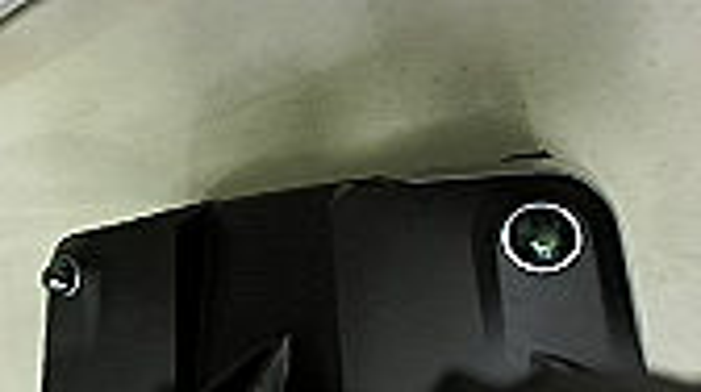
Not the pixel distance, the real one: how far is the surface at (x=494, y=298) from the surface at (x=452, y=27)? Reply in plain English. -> 462mm
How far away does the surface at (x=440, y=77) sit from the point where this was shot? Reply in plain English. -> Somewhere near 603mm.
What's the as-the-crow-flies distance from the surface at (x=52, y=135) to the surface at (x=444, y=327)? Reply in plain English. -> Straight line: 1038mm.
